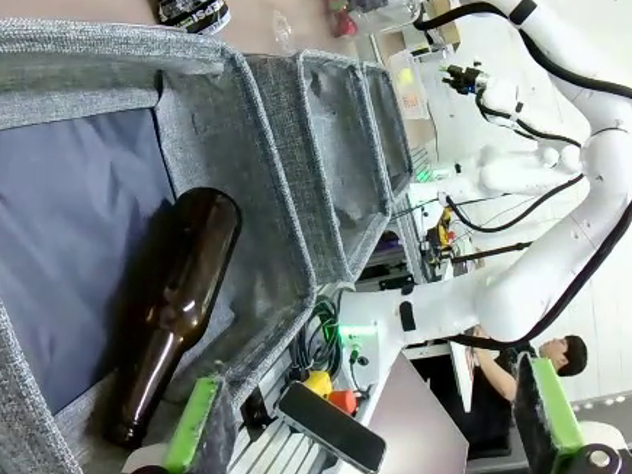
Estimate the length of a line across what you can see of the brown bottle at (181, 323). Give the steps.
True size ≈ 4.0 cm
Edges: (146, 308), (202, 332)
Size in the image = sqrt((202 - 146)^2 + (332 - 308)^2) = 61 px
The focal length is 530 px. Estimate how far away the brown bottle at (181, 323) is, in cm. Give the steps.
Distance = focal length * true size / size in the image = 530 * 4.0 / 61 = 34.8 cm
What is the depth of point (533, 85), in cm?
346.1
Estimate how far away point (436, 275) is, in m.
2.374
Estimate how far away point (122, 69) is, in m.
0.331
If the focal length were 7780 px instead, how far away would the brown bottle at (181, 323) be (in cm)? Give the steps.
Distance = focal length * true size / size in the image = 7780 * 4.0 / 61 = 510.2 cm
